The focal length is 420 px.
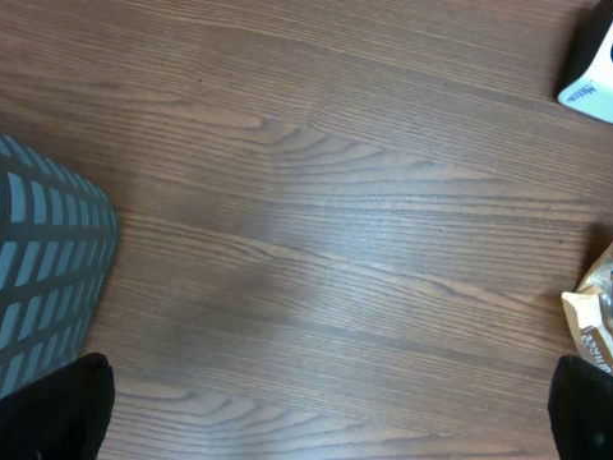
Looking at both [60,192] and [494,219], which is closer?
[60,192]

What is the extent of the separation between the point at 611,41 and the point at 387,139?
0.23 meters

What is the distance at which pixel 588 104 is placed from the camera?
0.43 m

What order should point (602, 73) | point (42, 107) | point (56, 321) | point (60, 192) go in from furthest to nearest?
1. point (42, 107)
2. point (602, 73)
3. point (56, 321)
4. point (60, 192)

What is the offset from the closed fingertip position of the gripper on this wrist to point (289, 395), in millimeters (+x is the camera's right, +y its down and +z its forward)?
(-21, 135, 329)

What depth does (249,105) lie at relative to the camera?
42.9cm

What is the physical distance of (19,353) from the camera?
267mm

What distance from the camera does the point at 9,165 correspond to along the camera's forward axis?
0.698ft

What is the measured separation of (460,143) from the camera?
0.44 metres

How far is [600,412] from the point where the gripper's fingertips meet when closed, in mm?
55

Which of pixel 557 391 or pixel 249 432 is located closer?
pixel 557 391

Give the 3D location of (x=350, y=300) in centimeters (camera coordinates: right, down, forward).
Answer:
(4.6, 7.3, 42.9)

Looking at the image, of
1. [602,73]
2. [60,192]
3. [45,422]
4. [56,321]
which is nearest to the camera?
[45,422]

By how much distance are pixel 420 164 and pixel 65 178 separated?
323mm

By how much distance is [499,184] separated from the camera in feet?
1.44

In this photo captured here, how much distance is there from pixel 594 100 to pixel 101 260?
0.51m

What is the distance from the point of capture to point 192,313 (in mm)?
421

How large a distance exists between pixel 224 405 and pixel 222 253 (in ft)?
0.50

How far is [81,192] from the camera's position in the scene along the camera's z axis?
0.31 meters

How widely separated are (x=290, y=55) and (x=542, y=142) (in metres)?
0.29

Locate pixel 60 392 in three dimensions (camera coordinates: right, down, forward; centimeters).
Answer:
(-4.7, 3.1, 8.0)

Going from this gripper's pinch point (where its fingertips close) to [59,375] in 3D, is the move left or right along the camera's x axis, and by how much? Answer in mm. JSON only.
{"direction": "left", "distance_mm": 52}

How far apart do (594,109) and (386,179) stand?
0.24 m

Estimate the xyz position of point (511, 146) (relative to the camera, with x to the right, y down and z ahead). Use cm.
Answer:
(22.4, -9.2, 44.2)

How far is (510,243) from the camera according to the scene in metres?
0.44

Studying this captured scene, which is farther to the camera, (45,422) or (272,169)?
(272,169)

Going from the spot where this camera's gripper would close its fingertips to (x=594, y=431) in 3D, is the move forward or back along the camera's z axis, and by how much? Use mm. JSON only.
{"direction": "back", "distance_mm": 23}
